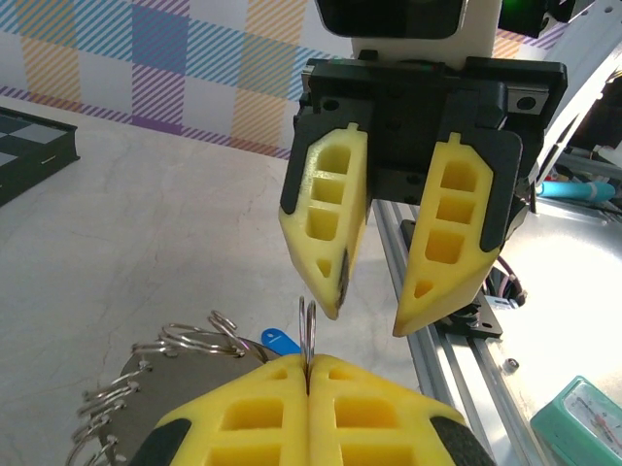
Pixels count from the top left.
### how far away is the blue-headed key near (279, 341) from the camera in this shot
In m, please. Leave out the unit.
0.312

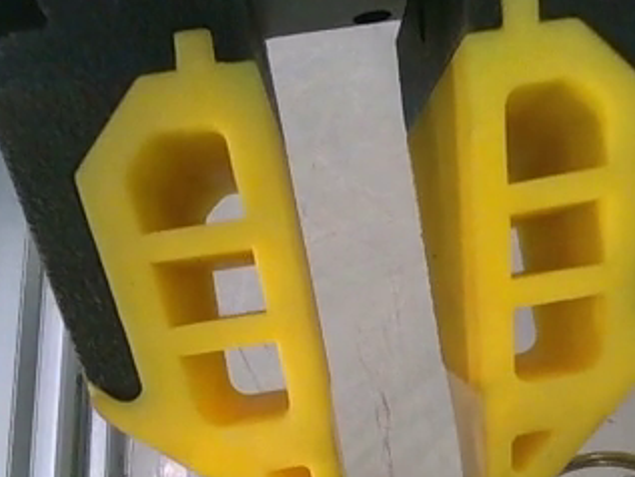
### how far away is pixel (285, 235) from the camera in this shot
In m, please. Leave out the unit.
0.083

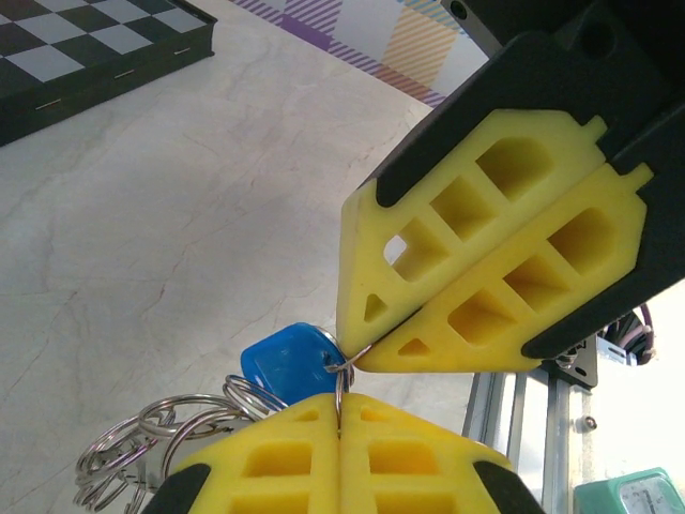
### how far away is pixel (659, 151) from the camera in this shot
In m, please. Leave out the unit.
0.068

